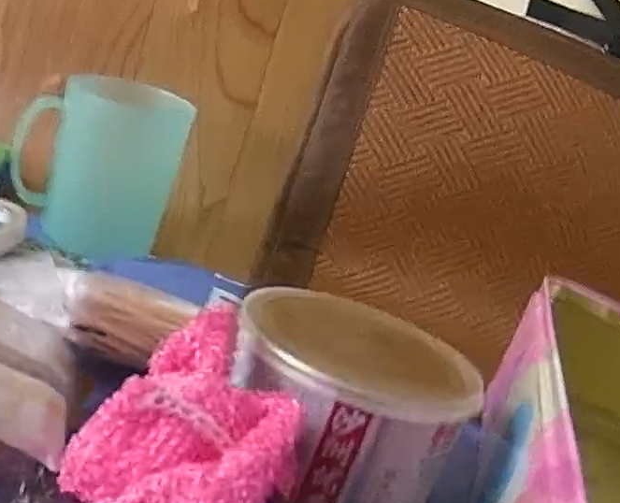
Input: If you measured from the camera, would point x=395, y=366 or point x=467, y=100 be closer?
Output: point x=395, y=366
Input: What's the range from the camera to point x=431, y=478 in inches?
Output: approx. 8.1 in
Input: camera to point x=555, y=465 distance pls
In inches, please.
Output: approx. 6.0 in
